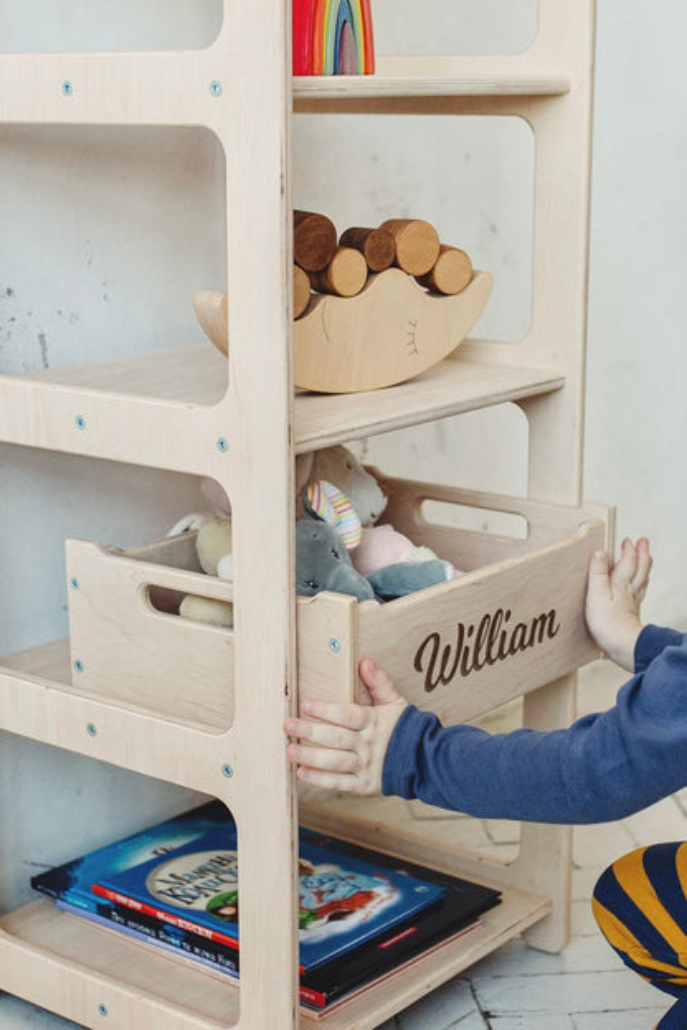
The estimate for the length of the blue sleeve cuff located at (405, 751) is 0.06 metres.
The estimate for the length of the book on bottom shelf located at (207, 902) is 0.35 metres.
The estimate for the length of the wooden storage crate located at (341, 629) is 0.36 metres.
